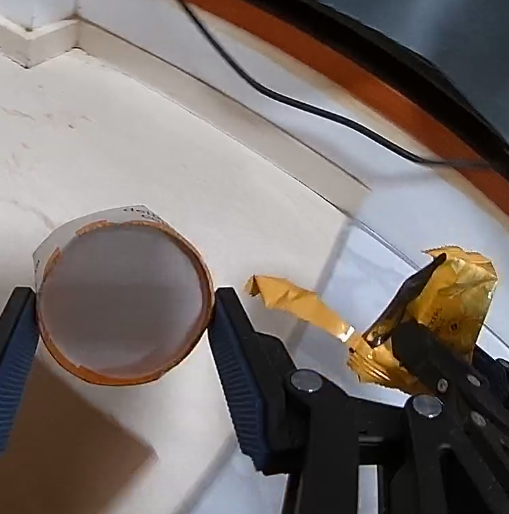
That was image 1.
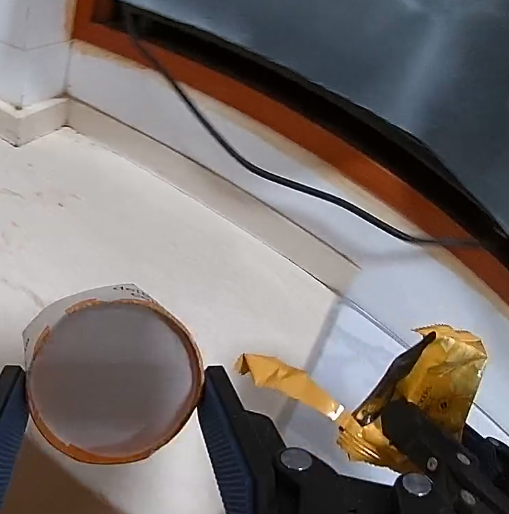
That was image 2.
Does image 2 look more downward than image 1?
No

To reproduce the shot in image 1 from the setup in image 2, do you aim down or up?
Down

